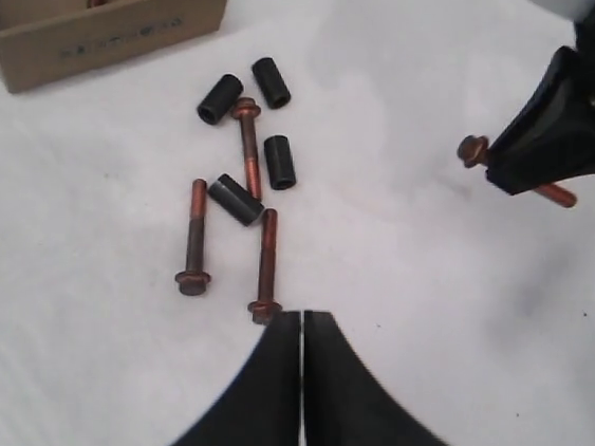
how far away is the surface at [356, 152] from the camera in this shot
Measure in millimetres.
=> It's roughly 366 mm from the lens.
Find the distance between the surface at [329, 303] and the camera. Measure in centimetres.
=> Close to 31.8 cm.
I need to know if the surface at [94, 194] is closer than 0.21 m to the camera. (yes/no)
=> no
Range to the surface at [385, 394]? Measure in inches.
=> Approximately 3.2 in.
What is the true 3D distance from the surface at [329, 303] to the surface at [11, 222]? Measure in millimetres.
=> That's roughly 183 mm.
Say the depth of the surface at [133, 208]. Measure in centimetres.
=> It's roughly 30.4 cm from the lens.
